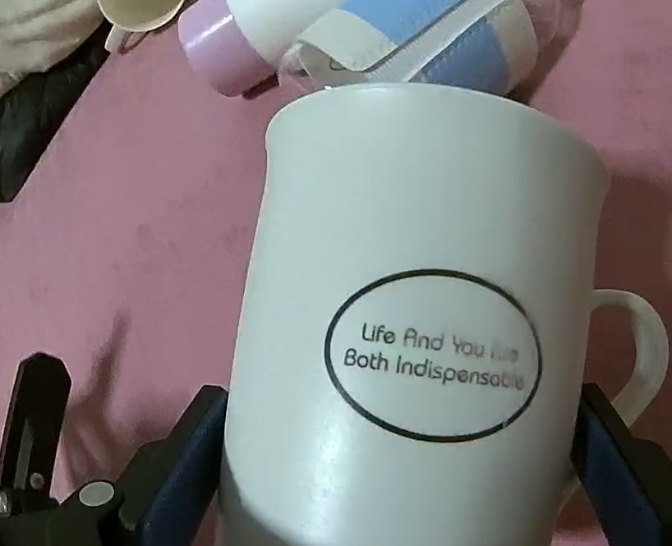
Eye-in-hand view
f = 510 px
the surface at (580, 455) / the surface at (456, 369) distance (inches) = 1.7
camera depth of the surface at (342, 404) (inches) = 3.2
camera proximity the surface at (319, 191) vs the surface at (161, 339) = surface at (319, 191)
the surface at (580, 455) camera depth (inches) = 3.7
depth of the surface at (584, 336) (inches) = 3.6
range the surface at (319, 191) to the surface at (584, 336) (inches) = 2.3
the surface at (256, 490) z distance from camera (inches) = 3.4
